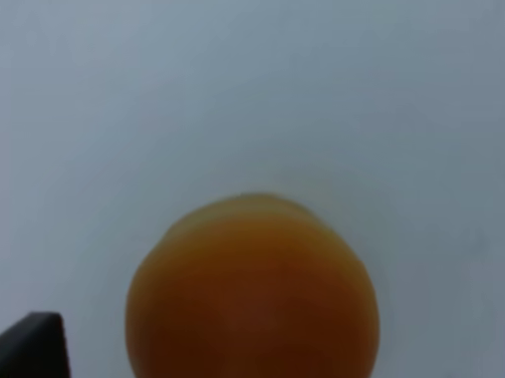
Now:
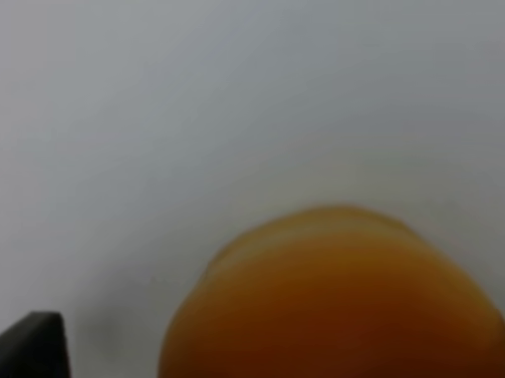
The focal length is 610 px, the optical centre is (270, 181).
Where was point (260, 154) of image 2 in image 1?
[206, 143]
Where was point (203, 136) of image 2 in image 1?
[163, 129]
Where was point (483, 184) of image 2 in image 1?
[370, 166]
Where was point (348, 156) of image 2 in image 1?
[272, 145]
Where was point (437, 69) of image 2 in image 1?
[334, 81]
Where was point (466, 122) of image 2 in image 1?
[356, 120]
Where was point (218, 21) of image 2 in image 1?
[175, 44]
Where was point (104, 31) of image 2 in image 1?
[90, 50]
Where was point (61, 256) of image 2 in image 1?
[51, 222]
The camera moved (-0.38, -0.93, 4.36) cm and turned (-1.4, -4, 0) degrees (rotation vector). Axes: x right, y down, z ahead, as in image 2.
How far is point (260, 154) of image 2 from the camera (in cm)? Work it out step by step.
Same point in image 1: (206, 143)
Lens distortion: small
Corrected for the turn = (206, 143) rotated by (1.4, 4, 0) degrees = (249, 128)
Disparity in y = 128 - 154 = -26 px
Pixels from centre = 128 - 181 = -53 px
Depth = (focal length * move down - pixels from centre * move ahead) / disparity = (610 * (-0.93) - (-53) * 4.36) / (-26) = (-567.3 - (-231.08)) / (-26) = -336.22 / (-26) = 12.9 cm
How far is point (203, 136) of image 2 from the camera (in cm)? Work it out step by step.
Same point in image 1: (163, 129)
Lens distortion: small
Corrected for the turn = (163, 129) rotated by (1.4, 4, 0) degrees = (206, 115)
Disparity in y = 115 - 136 = -21 px
Pixels from centre = 115 - 181 = -66 px
Depth = (focal length * move down - pixels from centre * move ahead) / disparity = (610 * (-0.93) - (-66) * 4.36) / (-21) = (-567.3 - (-287.76)) / (-21) = -279.54 / (-21) = 13.3 cm
